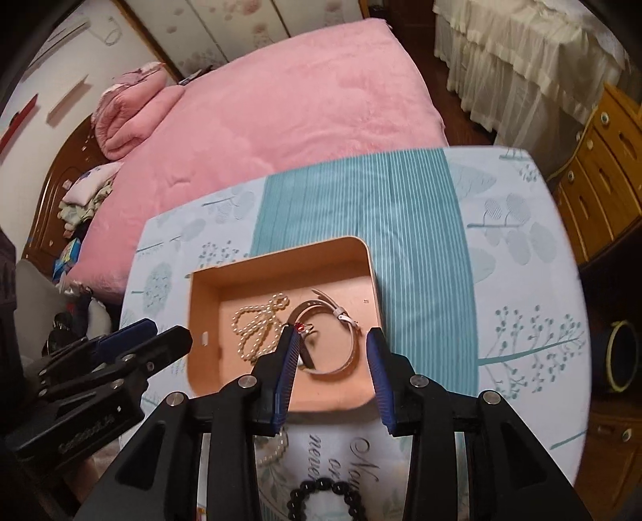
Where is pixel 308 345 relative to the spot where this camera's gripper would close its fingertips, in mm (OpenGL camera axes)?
(-22, -26, -87)

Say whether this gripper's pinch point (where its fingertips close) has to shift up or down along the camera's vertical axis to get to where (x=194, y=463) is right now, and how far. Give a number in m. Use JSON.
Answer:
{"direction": "down", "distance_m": 0.019}

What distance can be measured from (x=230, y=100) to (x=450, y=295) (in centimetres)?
108.0

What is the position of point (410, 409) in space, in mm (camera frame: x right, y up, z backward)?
(26, -45, -71)

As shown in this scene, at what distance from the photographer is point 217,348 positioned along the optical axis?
237 mm

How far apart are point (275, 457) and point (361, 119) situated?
62.6cm

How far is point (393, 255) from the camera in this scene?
0.225 meters

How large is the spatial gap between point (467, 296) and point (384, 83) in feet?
2.118

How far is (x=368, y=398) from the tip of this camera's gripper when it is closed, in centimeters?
5.4

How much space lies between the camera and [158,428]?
4.8cm

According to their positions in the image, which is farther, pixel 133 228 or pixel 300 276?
pixel 133 228

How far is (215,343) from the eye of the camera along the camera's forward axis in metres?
0.236

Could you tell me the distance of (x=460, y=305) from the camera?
0.630 feet

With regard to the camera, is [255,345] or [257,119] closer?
[255,345]

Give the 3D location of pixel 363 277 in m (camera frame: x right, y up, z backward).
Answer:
(0.029, -0.002, -0.224)

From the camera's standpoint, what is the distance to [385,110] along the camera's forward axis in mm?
473

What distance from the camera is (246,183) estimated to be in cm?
32.0

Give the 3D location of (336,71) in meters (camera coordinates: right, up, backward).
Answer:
(0.017, 0.696, -0.620)

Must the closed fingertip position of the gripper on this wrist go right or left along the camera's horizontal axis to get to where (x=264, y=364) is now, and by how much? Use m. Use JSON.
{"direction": "left", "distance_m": 0.027}

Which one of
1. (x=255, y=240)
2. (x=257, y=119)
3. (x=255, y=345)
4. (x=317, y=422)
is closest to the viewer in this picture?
(x=317, y=422)

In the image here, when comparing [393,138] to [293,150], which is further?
[293,150]

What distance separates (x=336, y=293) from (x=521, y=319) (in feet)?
0.580

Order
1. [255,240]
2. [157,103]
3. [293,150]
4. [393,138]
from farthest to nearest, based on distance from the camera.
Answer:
[157,103], [293,150], [393,138], [255,240]

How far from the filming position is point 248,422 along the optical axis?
0.201ft

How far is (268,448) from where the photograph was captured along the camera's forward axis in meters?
0.190

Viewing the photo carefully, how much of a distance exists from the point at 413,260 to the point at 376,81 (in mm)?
629

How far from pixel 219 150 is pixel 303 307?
0.637 meters
